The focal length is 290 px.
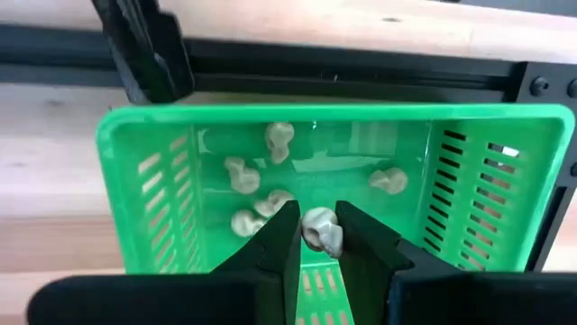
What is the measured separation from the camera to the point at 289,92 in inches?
4.81

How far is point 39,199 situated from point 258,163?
4.01 inches

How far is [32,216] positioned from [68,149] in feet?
0.128

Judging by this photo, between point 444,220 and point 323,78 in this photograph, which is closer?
point 323,78

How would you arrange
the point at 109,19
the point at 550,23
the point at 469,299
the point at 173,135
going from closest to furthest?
the point at 469,299
the point at 109,19
the point at 173,135
the point at 550,23

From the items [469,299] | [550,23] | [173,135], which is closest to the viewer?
[469,299]

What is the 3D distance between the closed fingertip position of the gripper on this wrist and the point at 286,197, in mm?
41

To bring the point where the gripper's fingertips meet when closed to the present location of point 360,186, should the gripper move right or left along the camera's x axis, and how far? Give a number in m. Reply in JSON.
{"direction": "right", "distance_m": 0.024}

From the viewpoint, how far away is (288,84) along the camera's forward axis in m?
0.120

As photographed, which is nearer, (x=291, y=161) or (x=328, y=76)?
(x=328, y=76)

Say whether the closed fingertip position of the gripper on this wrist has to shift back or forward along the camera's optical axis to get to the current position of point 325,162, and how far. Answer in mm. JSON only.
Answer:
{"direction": "forward", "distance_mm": 38}

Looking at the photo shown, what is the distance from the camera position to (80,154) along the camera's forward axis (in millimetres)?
129

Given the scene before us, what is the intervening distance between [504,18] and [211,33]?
0.139m

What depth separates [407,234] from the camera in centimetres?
16.8

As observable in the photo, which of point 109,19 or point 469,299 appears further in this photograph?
point 109,19

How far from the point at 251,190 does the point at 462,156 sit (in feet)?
0.337

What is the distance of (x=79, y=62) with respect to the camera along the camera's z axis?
0.107 meters

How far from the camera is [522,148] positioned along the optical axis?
11.3cm

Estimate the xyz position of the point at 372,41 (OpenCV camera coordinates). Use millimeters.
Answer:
(36, -56, 135)

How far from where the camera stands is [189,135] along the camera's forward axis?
0.426 feet

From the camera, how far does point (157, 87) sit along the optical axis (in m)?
0.101

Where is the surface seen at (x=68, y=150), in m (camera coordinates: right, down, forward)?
(-0.100, -0.005, 0.127)

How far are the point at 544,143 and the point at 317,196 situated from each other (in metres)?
0.095

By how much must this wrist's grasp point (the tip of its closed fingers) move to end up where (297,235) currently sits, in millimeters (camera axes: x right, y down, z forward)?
(-10, 2, -28)

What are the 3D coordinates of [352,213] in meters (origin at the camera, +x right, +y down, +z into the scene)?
(0.018, 0.016, 0.091)

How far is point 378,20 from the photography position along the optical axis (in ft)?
0.435

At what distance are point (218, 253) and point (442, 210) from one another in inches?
4.76
